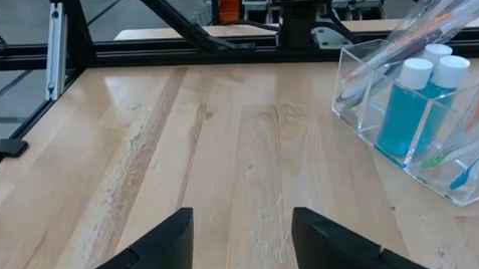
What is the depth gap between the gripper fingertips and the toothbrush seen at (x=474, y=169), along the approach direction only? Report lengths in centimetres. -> 15.0 cm
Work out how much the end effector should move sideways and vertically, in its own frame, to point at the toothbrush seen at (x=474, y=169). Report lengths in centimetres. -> 20.6 cm to the right; 4.1 cm down
